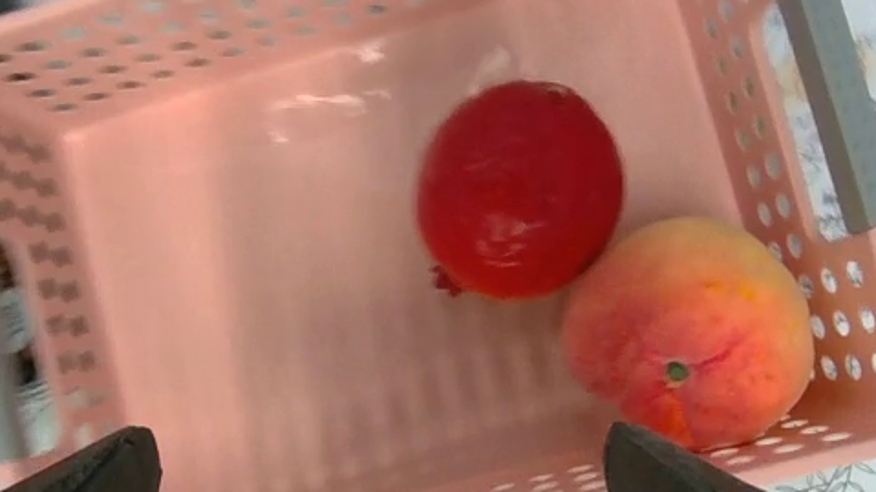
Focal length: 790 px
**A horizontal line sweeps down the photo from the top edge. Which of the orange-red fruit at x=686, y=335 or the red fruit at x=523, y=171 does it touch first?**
the red fruit

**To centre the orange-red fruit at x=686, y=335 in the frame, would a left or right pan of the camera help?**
right

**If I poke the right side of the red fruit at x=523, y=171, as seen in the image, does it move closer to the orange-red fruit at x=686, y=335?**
no

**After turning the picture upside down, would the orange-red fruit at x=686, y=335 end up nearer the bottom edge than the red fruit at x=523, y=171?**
no

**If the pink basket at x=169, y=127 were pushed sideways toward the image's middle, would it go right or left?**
right

